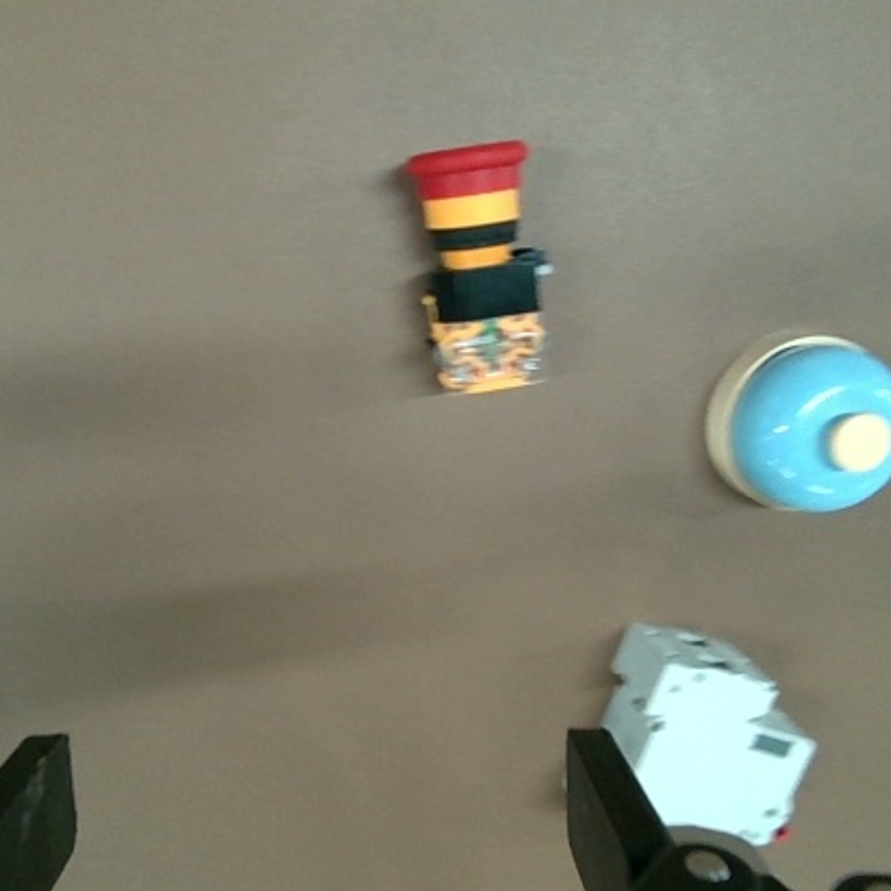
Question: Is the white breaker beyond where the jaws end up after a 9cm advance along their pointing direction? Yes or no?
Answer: Yes

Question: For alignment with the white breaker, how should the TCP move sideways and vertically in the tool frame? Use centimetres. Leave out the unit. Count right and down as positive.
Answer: 13.6, 7.1

